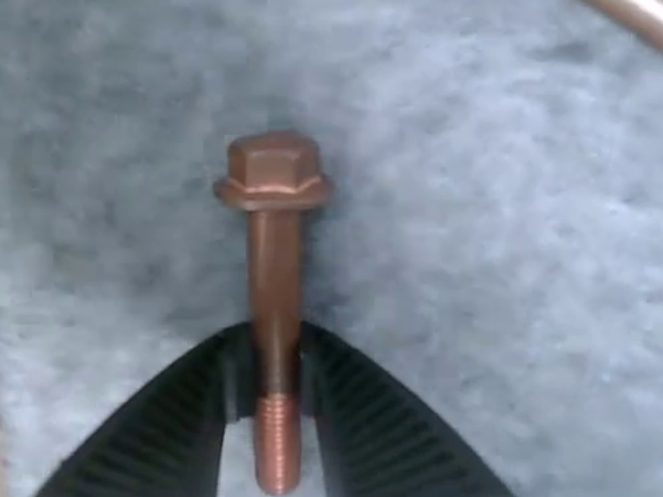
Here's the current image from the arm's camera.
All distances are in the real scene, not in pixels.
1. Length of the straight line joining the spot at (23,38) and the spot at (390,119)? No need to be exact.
6 cm
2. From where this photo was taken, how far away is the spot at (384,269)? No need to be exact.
11 cm
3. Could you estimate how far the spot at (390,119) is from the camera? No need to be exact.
10 cm
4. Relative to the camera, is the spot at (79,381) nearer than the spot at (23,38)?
no
